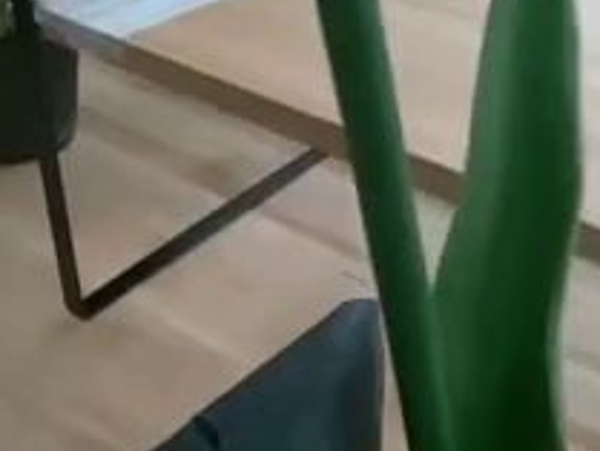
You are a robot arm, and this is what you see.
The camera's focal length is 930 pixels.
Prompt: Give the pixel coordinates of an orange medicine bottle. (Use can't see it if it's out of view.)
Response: can't see it

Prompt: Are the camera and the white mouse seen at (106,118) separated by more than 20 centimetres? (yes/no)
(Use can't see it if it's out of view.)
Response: can't see it

Prompt: Identify the one closer to the camera: the leaf seen at (521,234) or the point at (182,357). (Use can't see it if it's out of view.)
Response: the leaf seen at (521,234)

